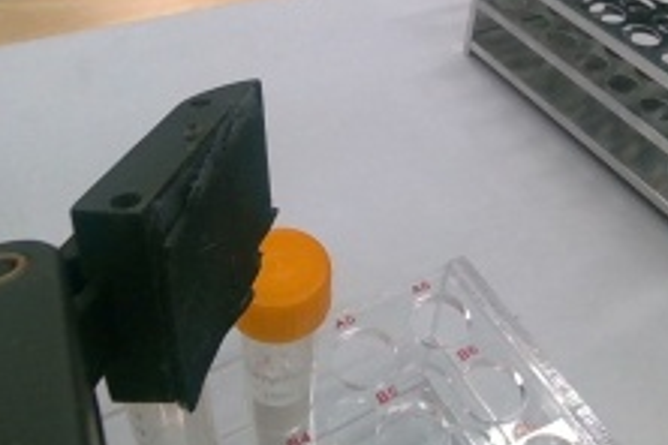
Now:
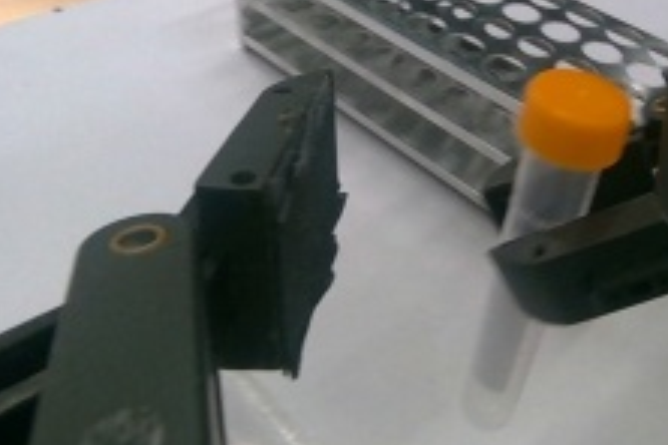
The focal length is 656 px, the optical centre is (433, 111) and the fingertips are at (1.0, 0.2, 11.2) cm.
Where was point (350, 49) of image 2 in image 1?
[585, 69]
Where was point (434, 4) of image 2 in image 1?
out of view
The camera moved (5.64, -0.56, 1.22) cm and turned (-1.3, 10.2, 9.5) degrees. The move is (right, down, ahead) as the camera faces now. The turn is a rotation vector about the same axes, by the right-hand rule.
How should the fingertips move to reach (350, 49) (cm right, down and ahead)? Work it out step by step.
Same point in image 1: (585, 69)
Lens distortion: small
With the camera's turn undone = (585, 69) rotated by (1.3, -10.2, -9.5) degrees = (456, 41)
Parallax in x = 456 - 350 = 106 px
Pixels from centre = 456 - 433 = 23 px
Depth = (focal length × move right - pixels from centre × move ahead) / parallax = (656 × 5.64 - 23 × 1.22) / 106 = (3699.84 - 28.06) / 106 = 3671.78 / 106 = 34.6 cm
Right of the camera = (x - centre x) × depth / focal length = (350 - 433) × 34.6 / 656 = -4.4 cm
Down from the camera = (y - centre y) × depth / focal length = (49 - 111) × 34.6 / 656 = -3.3 cm
Offset = (right, down, depth) - fingertips = (-4.4, -3.3, 34.6) - (1.0, 0.2, 11.2) = (-5.4, -3.5, 23.4) cm
Between the fingers? no
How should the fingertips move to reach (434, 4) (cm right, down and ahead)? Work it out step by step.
Same point in image 1: out of view, so can't triangulate
Estimated depth ≈ 32.5 cm
Right of the camera = (x - centre x) × depth / focal length = (434 - 433) × 32.5 / 656 = 0.0 cm
Down from the camera = (y - centre y) × depth / focal length = (4 - 111) × 32.5 / 656 = -5.3 cm
Offset = (right, down, depth) - fingertips = (0.0, -5.3, 32.5) - (1.0, 0.2, 11.2) = (-1.0, -5.5, 21.3) cm
Between the fingers? no
